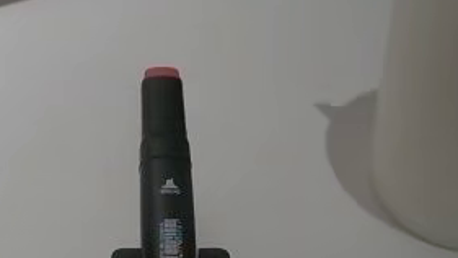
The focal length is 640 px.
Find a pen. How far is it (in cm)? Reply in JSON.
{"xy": [165, 200], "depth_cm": 17.9}
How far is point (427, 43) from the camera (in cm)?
18.0
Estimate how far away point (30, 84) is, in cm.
31.1
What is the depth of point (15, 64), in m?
0.322
